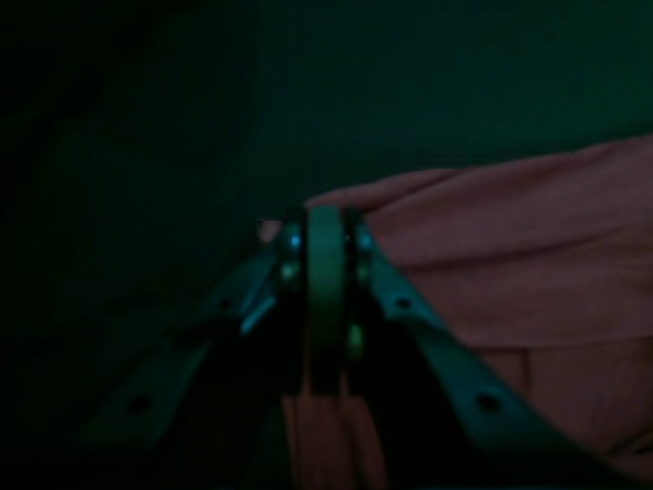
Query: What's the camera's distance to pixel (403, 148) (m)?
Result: 0.306 meters
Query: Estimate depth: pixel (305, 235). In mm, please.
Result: 108 millimeters
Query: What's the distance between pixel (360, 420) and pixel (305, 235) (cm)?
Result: 20.2 centimeters
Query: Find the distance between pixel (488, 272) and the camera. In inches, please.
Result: 12.5 inches
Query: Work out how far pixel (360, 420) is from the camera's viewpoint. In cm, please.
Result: 27.4 centimeters
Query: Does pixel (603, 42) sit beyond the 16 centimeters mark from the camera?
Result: yes
